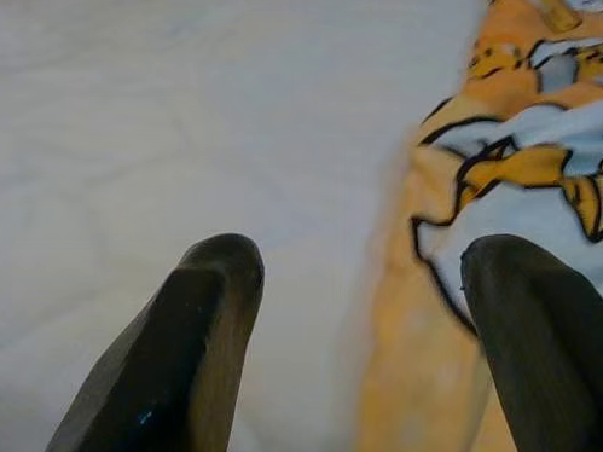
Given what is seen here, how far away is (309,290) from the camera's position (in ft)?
0.905

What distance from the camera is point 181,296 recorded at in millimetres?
73

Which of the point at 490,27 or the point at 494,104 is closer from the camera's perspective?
the point at 494,104

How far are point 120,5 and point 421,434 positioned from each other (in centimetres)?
57.6

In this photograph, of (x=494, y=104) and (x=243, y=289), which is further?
(x=494, y=104)

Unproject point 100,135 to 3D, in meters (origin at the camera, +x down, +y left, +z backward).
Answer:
(-0.068, 0.151, -0.374)

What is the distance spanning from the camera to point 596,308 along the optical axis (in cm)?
6.8

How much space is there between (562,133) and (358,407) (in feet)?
0.773

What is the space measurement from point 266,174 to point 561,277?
0.281 metres

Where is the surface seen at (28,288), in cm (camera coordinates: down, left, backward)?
(3.4, 15.0, -27.7)

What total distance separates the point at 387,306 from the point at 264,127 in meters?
0.201

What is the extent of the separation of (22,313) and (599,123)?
0.389 metres

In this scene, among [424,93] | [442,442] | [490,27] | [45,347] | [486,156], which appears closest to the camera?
[442,442]

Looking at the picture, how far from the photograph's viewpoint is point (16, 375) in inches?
10.09

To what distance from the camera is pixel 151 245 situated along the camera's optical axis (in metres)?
0.295

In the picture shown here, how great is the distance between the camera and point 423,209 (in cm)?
28.7

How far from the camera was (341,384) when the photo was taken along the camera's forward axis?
245 mm

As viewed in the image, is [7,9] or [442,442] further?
[7,9]

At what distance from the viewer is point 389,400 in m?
0.221

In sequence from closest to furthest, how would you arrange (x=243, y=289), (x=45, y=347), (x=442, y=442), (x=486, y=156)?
1. (x=243, y=289)
2. (x=442, y=442)
3. (x=45, y=347)
4. (x=486, y=156)

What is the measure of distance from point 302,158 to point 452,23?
35.1cm

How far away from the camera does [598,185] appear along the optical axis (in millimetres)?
296

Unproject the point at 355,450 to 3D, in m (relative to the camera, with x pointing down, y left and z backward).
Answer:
(0.106, -0.026, -0.232)
